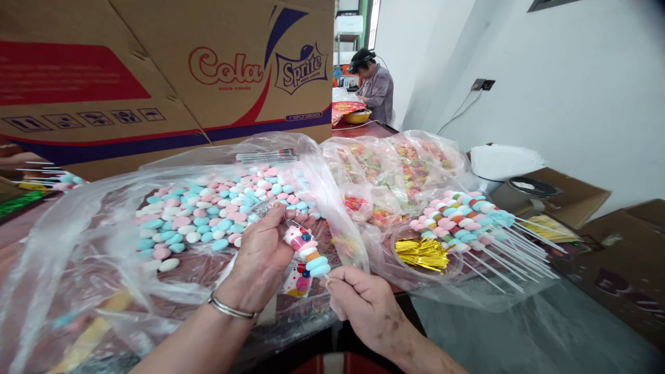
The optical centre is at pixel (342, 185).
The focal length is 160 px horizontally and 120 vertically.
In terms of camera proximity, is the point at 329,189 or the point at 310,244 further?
the point at 329,189

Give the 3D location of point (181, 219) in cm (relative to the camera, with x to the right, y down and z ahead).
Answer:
(-32.5, 9.0, 33.0)

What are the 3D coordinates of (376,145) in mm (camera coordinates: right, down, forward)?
(107, -171, 516)

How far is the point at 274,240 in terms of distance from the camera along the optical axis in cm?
20.9

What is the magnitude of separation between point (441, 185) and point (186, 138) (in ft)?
2.303

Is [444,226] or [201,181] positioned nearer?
[444,226]

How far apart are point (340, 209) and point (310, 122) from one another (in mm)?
461

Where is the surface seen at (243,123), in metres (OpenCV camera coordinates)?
(-0.274, -0.232, 0.452)

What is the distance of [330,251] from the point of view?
12.54 inches

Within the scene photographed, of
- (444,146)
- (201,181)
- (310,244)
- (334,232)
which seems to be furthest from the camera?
(444,146)

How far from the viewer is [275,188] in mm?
384

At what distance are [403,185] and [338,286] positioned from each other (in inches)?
14.25

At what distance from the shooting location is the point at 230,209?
357 mm

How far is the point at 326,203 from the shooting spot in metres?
0.327

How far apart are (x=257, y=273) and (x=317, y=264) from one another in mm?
69

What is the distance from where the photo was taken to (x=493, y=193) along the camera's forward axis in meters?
0.401

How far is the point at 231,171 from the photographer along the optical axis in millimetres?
407

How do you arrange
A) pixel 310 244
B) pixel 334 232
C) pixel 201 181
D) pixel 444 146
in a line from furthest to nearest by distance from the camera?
1. pixel 444 146
2. pixel 201 181
3. pixel 334 232
4. pixel 310 244

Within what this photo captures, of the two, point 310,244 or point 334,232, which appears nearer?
point 310,244

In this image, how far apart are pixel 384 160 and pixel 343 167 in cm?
15.3

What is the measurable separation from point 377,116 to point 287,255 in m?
1.903

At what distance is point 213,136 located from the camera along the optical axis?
1.430 feet

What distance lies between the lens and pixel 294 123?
55.1 cm
